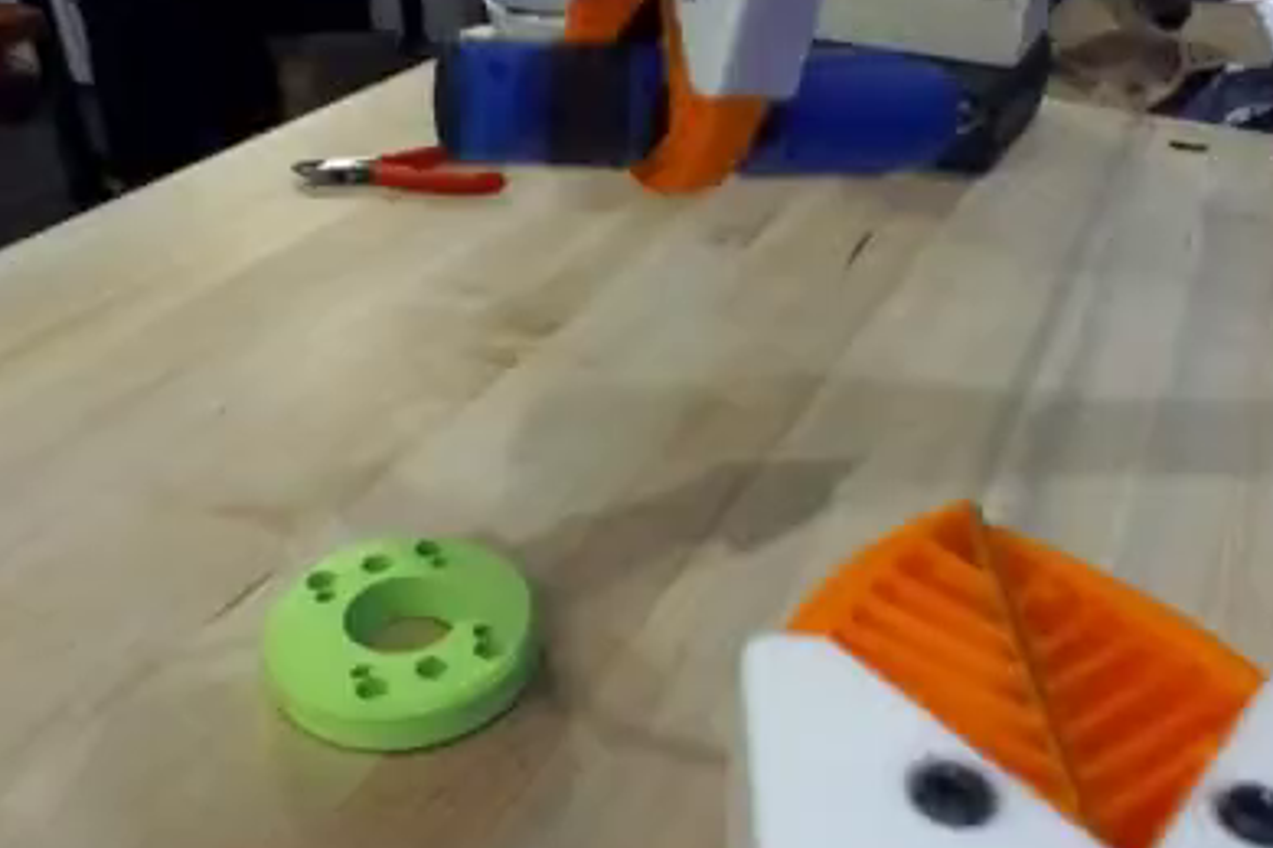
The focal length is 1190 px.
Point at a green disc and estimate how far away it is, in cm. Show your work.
Location: (403, 647)
Endpoints: (266, 645), (536, 645)
Apparent size = 536 - 266 = 270 px
Actual size ≈ 8.6 cm
Depth = focal length · actual size / apparent size = 1190 · 8.6 / 270 = 37.9 cm
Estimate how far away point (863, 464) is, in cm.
50.8
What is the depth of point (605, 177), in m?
0.766
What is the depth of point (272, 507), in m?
0.472
